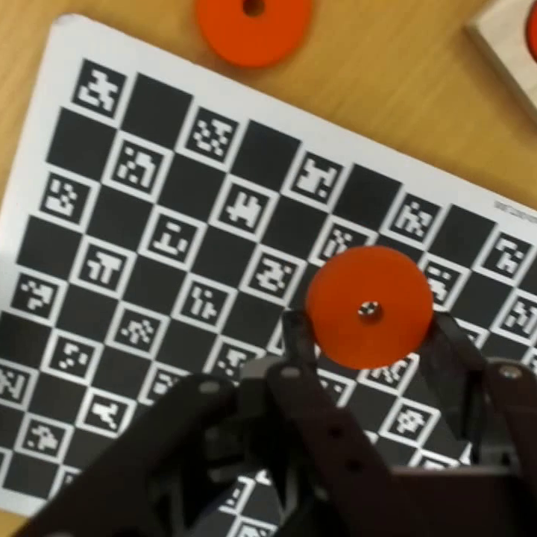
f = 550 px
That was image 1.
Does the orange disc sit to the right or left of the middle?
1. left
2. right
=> 2
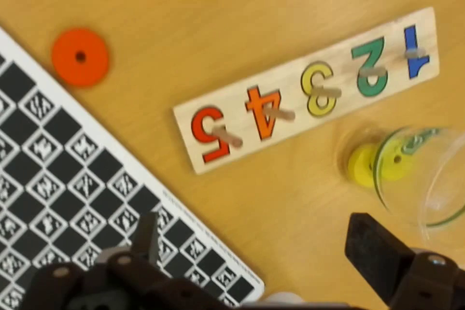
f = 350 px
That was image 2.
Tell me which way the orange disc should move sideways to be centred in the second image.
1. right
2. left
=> 1
